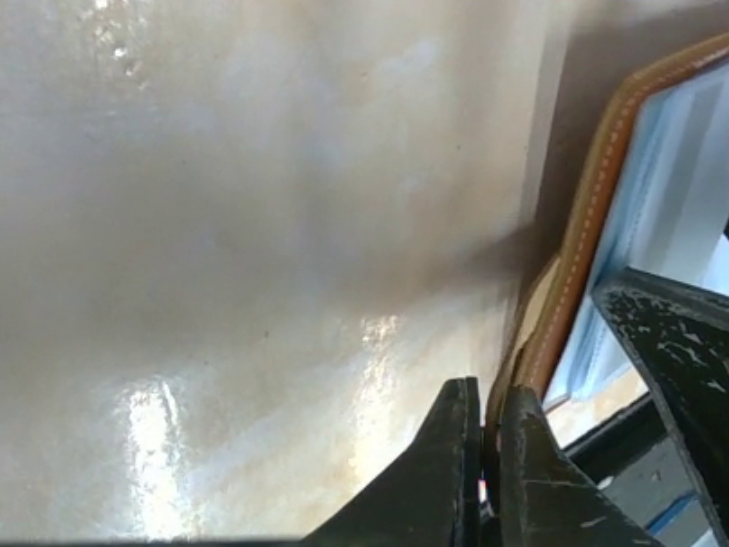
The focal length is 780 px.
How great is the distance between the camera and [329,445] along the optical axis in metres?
0.16

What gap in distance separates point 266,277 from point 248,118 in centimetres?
2.7

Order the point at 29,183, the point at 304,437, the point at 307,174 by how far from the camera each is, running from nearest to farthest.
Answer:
the point at 29,183 < the point at 307,174 < the point at 304,437

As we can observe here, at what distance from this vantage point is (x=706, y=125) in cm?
17.3

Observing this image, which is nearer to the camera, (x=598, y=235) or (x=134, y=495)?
(x=134, y=495)

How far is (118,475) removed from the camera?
0.13 m

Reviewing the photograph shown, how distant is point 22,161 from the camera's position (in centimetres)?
9.9

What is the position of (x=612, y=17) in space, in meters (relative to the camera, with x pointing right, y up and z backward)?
(0.053, 0.054, -0.161)

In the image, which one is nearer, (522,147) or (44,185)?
(44,185)

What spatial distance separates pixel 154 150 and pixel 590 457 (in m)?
0.21

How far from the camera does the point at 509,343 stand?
0.19m

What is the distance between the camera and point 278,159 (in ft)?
0.40

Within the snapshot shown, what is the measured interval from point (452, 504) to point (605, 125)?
0.326ft

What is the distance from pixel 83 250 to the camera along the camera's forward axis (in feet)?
0.36

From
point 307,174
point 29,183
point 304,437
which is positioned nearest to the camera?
point 29,183

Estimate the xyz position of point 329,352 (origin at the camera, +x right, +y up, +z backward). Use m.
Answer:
(-0.006, -0.015, -0.149)

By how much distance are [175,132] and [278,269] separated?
3.1 centimetres

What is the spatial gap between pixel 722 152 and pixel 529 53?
7.1 cm

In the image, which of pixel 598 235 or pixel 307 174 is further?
pixel 598 235

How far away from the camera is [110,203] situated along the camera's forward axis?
0.11 meters

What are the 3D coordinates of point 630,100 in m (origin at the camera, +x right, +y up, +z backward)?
(0.054, 0.035, -0.153)

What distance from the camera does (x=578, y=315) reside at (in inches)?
7.06
